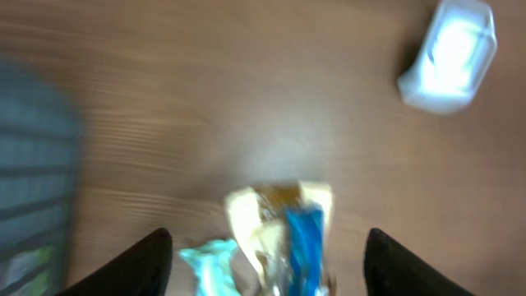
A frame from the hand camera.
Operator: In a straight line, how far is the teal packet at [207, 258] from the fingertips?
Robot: 308 mm.
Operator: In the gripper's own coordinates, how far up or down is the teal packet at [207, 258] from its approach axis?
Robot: Down by 227 mm.
